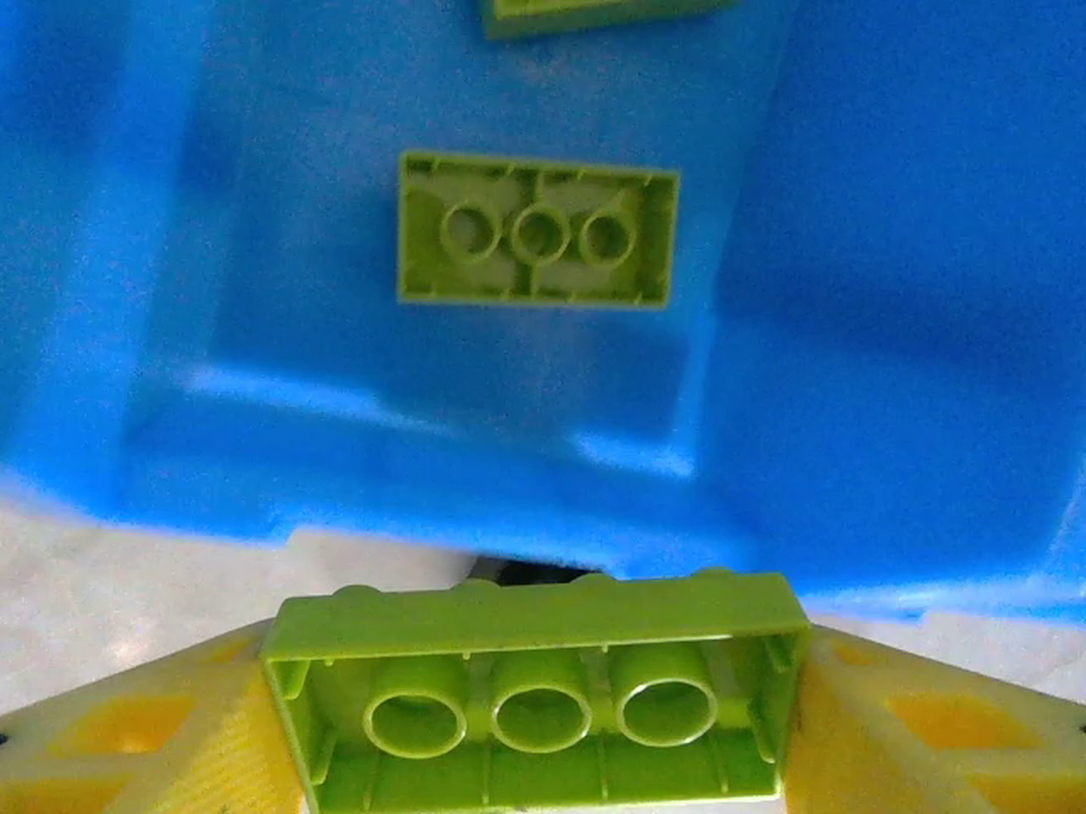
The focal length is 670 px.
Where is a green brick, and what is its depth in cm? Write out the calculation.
Position in the image: (598, 691)
Edges: (277, 704), (794, 681)
Size in the image = sqrt((794 - 277)^2 + (704 - 681)^2) = 518 px
Real size: about 6.3 cm
Distance from the camera = focal length * real size / size in the image = 670 * 6.3 / 518 = 8.1 cm
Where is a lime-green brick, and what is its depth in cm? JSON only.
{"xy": [503, 24], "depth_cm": 15.1}
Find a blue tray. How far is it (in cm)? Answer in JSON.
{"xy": [845, 411], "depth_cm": 14.0}
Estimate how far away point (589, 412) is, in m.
0.187
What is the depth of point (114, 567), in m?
0.172
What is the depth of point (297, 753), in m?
0.082
